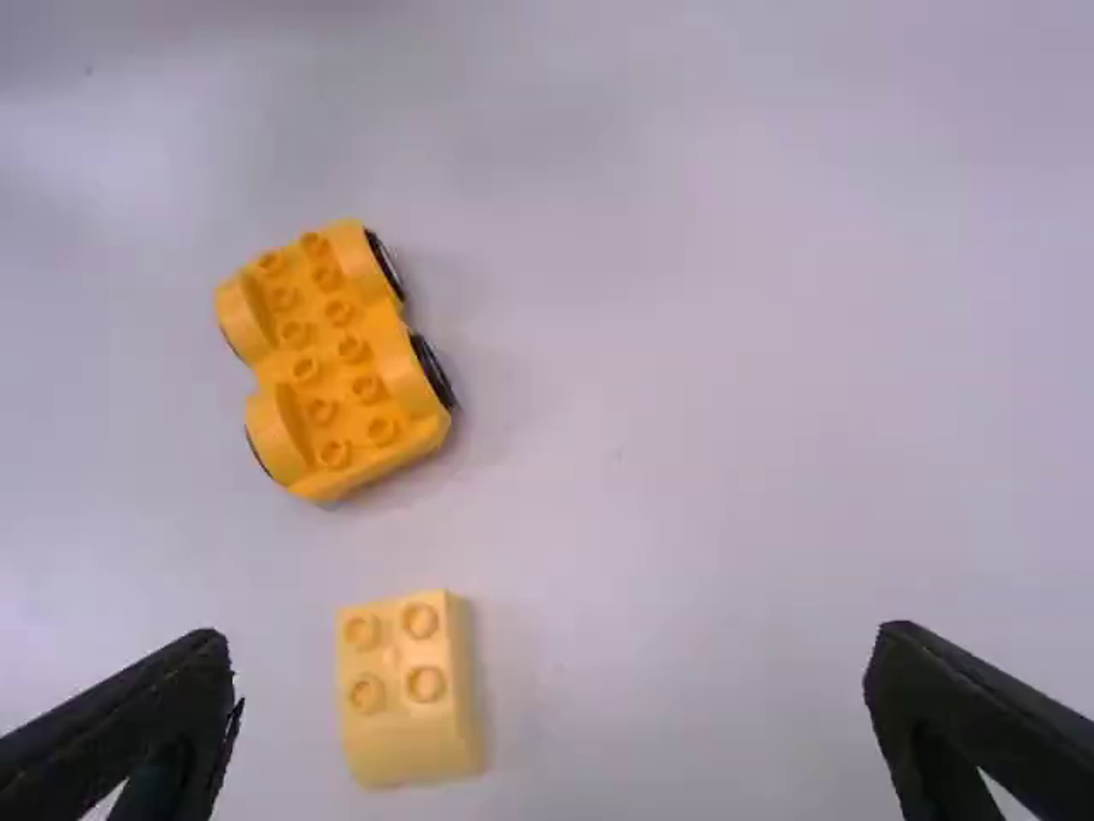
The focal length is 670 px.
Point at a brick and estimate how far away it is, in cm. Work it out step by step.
Pixel: (409, 688)
Endpoints: (398, 598), (419, 785)
Apparent size = sqrt((419 - 398)^2 + (785 - 598)^2) = 188 px
Actual size ≈ 4.7 cm
Distance from the camera = focal length * actual size / apparent size = 670 * 4.7 / 188 = 16.8 cm
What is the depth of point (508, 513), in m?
0.203
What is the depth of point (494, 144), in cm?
26.3
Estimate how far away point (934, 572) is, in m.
0.178
